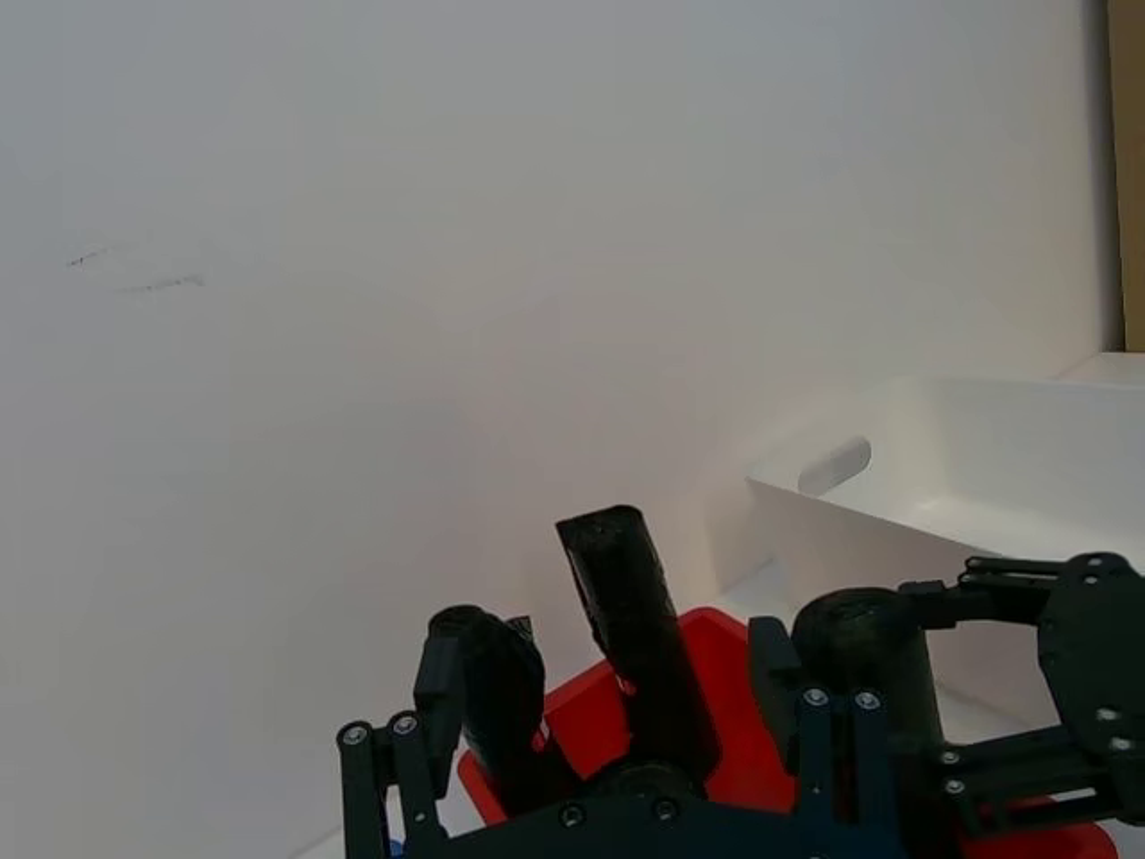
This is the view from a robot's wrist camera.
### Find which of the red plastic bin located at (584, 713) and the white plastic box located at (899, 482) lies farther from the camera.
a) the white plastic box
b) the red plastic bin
a

